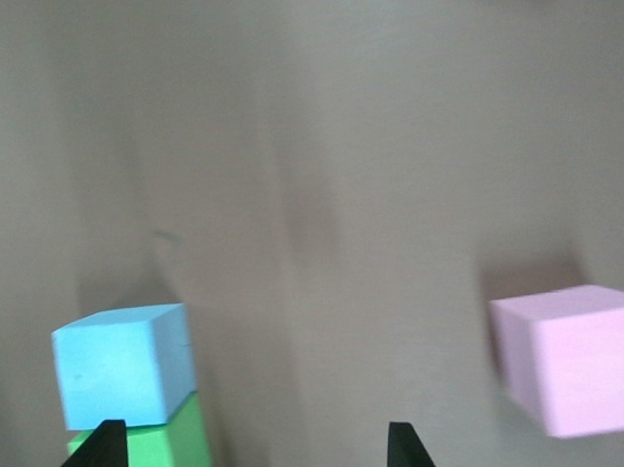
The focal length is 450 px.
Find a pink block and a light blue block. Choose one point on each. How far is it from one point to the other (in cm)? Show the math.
Pink block: pixel (573, 343), depth: about 21.9 cm
Light blue block: pixel (123, 359), depth: about 24.5 cm
Gap across the image: about 23.4 cm
Depth gap = 24.5 - 21.9 = 2.6 cm
Straight-line distance = sqrt(gap across the image^2 + depth gap^2) = sqrt(23.4^2 + 2.6^2) = 23.5 cm
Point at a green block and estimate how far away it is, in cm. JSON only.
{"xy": [171, 466], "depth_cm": 24.8}
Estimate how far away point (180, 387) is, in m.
0.279
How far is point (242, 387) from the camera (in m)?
0.303
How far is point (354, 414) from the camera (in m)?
0.297
